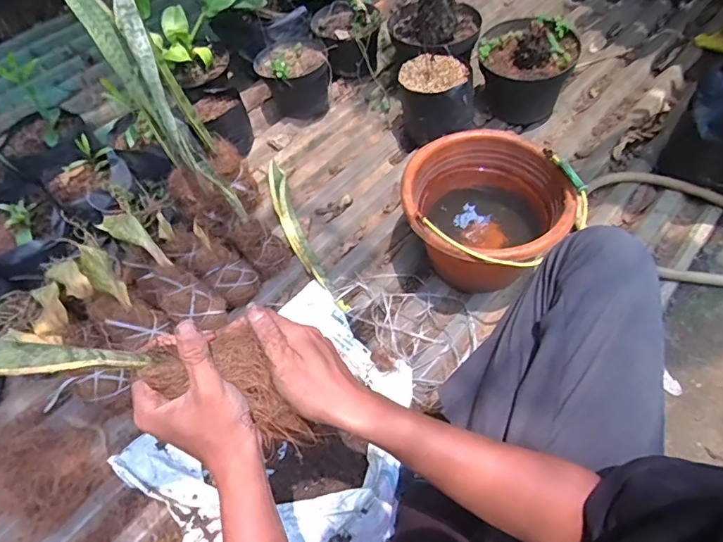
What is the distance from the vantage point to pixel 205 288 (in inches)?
34.57

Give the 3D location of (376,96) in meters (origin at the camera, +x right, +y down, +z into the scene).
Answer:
(0.040, -0.435, 1.209)

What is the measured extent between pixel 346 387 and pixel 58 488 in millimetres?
555

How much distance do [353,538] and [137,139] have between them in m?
0.841

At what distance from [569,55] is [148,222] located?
92.8 centimetres

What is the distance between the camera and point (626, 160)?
1.035m

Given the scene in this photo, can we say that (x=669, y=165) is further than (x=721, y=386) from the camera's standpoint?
Yes

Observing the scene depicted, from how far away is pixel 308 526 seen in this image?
2.240 feet

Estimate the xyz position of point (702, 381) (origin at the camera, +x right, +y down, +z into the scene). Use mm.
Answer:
(546, 178, 739)

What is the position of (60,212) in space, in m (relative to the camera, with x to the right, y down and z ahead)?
(-0.552, -0.107, 0.934)

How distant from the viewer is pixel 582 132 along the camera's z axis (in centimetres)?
112.3

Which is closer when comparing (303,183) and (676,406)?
(676,406)

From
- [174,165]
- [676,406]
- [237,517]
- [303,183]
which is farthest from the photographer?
[303,183]

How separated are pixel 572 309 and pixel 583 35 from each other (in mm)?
1220

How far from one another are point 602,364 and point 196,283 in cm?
66.1

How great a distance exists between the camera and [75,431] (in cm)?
78.6

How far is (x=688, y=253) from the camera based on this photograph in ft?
2.888

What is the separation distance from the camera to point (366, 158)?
3.706ft

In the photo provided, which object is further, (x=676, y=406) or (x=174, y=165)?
(x=174, y=165)

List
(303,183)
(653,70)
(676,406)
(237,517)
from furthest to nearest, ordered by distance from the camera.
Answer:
(653,70)
(303,183)
(676,406)
(237,517)

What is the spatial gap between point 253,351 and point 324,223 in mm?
641

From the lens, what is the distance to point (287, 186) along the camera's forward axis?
1067mm

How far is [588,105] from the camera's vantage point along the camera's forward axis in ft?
3.822
